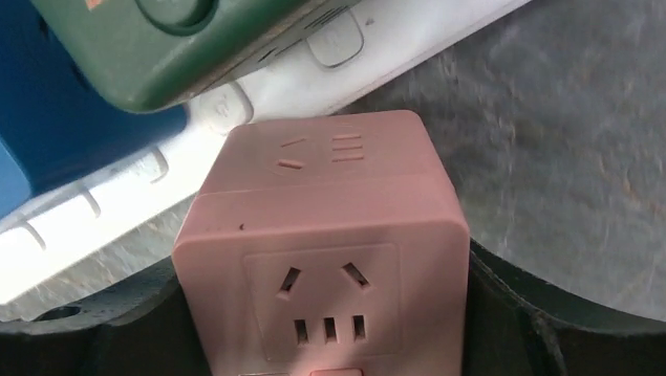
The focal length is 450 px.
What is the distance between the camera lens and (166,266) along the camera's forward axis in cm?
10.2

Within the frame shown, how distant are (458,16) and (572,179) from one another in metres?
0.07

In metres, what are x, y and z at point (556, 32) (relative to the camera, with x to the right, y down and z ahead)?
(0.067, -0.047, 0.134)

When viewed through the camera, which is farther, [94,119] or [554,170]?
[554,170]

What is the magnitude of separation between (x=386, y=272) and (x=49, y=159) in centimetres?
8.0

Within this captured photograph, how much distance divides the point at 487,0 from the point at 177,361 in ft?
0.42

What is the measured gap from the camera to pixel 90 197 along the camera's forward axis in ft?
0.58

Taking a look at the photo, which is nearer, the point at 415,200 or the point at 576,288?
the point at 415,200

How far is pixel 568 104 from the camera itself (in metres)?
0.14

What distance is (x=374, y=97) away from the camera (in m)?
0.16

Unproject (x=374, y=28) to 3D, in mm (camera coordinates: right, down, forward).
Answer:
(14, -52, 147)

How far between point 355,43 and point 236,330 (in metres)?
0.10

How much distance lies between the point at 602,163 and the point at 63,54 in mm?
161

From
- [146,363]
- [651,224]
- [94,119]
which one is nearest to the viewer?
[146,363]

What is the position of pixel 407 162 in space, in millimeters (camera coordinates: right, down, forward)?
(18, -6, 107)

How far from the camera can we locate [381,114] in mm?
133

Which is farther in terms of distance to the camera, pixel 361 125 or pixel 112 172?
pixel 112 172

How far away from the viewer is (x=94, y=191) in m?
0.17

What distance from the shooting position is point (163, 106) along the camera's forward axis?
86mm

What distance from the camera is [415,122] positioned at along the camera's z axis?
0.13m

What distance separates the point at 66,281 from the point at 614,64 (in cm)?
27.8

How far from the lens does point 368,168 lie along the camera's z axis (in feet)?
0.34

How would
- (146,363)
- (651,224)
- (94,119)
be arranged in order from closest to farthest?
(146,363), (94,119), (651,224)
